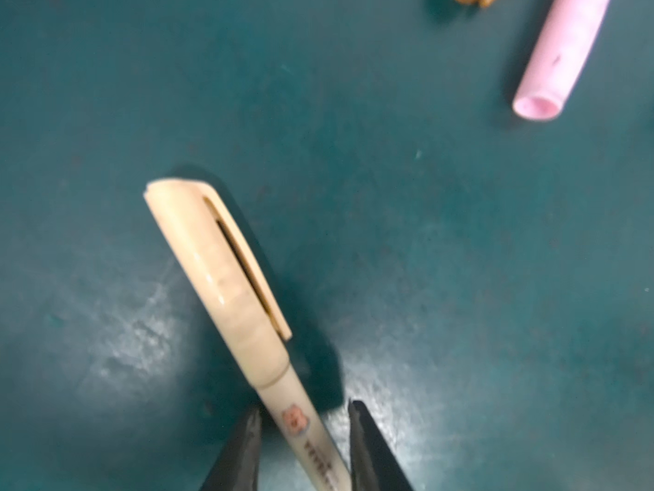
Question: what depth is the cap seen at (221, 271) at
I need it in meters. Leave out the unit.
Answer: 0.080

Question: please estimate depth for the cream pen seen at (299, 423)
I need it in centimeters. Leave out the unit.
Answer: 8.9

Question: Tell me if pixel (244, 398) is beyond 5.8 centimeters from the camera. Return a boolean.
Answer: True

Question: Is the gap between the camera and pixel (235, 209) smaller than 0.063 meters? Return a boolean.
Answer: False

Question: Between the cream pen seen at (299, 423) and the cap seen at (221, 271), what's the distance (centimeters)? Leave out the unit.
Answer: 4.6

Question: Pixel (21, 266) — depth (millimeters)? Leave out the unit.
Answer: 78

